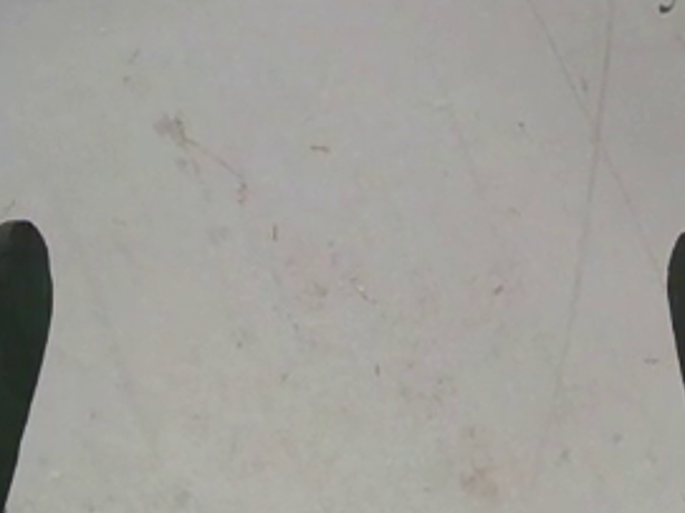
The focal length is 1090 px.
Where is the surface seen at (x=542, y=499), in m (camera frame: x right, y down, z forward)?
(0.076, 0.091, 0.424)

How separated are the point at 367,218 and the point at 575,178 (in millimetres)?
97

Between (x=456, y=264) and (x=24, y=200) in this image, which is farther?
(x=456, y=264)

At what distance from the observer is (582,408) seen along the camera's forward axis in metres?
0.437

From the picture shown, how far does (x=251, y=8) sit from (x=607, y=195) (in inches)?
6.66

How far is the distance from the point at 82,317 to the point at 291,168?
0.093 m

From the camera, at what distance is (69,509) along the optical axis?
0.360 meters

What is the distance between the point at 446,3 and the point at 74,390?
21.1 cm

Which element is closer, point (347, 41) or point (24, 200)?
point (24, 200)

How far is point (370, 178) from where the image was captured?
1.366 ft

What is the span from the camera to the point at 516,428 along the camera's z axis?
0.425 metres

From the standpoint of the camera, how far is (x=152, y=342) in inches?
14.86

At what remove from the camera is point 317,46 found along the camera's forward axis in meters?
0.416

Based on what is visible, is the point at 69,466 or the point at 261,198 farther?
the point at 261,198

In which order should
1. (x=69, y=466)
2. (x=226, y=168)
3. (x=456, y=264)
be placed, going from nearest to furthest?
(x=69, y=466) < (x=226, y=168) < (x=456, y=264)

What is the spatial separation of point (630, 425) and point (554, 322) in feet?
0.171

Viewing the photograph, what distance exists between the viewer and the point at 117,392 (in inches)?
14.61

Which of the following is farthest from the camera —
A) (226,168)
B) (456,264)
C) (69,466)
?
(456,264)

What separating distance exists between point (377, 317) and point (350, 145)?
0.216ft

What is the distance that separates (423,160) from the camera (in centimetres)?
42.6

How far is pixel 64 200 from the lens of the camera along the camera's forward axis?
14.66 inches

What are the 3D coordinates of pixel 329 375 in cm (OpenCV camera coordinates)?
(-0.4, 4.2, 40.0)

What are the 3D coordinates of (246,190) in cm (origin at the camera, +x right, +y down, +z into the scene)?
(-3.5, -2.5, 39.7)
